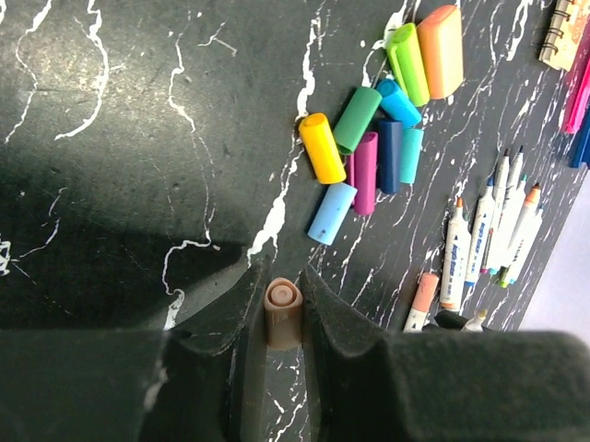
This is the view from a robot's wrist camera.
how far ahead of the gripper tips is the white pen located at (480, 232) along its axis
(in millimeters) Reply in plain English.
Only counting the approach direction, the white pen located at (480, 232) is forward of the fingertip plane by 124 millimeters.
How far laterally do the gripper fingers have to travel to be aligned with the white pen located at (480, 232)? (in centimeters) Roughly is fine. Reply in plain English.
The arm's lateral step to align the jaws with the white pen located at (480, 232) is 18 centimeters right.
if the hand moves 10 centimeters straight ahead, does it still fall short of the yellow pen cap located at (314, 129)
no
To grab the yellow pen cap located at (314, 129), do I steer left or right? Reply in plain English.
For alignment with the yellow pen cap located at (314, 129), the direction of travel is right.
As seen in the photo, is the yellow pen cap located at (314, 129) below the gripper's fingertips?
No.
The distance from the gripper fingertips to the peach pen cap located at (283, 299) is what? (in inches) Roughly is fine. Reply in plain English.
The peach pen cap located at (283, 299) sits 1 inch from the gripper's fingertips.
